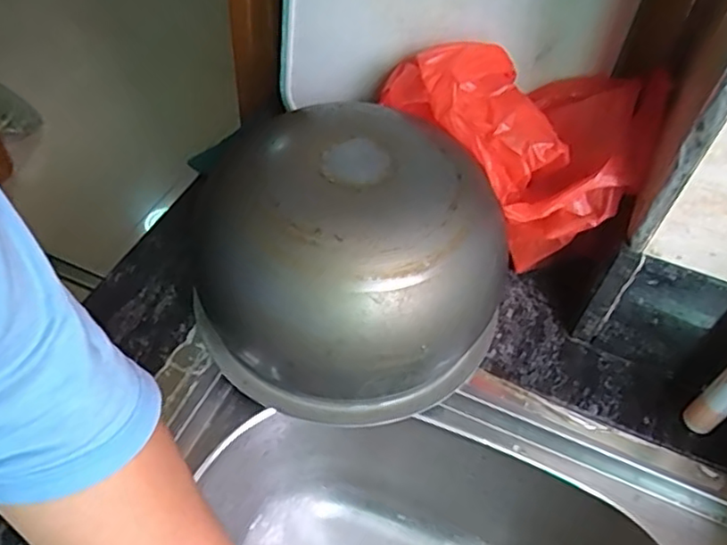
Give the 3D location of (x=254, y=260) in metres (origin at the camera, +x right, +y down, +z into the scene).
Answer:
(-0.066, -0.008, 0.392)

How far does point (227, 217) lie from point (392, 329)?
5.40 inches

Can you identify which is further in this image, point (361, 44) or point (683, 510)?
point (361, 44)

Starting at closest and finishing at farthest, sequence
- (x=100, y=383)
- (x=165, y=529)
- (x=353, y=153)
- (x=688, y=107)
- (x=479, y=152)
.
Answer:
(x=100, y=383) → (x=165, y=529) → (x=353, y=153) → (x=479, y=152) → (x=688, y=107)

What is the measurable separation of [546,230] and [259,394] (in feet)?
0.751

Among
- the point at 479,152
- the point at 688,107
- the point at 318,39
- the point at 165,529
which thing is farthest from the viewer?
the point at 318,39

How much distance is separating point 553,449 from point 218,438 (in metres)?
0.231

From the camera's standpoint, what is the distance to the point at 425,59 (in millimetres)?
466

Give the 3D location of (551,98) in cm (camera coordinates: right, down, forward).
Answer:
(14.5, -13.4, 49.4)

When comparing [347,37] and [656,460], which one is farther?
[347,37]

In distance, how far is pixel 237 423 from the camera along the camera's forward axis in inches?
17.61

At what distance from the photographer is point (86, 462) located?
0.307m

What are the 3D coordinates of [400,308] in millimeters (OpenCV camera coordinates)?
(22, 20, 370)

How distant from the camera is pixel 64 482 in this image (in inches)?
11.99

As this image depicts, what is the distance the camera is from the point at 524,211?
16.90 inches

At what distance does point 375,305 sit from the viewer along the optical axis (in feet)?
1.206

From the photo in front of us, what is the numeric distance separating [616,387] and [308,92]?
0.359 meters

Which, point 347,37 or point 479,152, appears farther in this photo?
point 347,37

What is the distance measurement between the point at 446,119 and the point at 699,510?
0.314 m

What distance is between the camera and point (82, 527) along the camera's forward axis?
0.317m

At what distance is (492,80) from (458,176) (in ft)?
0.350

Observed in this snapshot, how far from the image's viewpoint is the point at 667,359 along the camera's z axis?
45.9 cm

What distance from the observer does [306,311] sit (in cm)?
37.5
